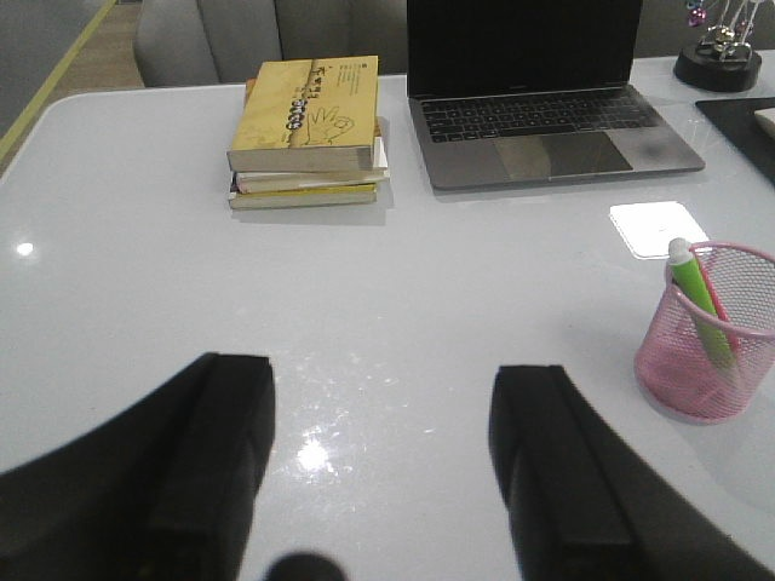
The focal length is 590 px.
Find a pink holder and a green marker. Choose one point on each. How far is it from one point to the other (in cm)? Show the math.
Pink holder: pixel (709, 387), depth ≈ 40.2 cm
Green marker: pixel (687, 275), depth ≈ 37.7 cm
Gap in the image plane ≈ 8.1 cm
Depth gap = 40.2 - 37.7 = 2.5 cm
Distance = √(gap in the image plane² + depth gap²) = √(8.1² + 2.5²) = 8.5 cm
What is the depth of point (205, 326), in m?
0.499
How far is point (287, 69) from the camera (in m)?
0.722
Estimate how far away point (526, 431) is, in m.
0.092
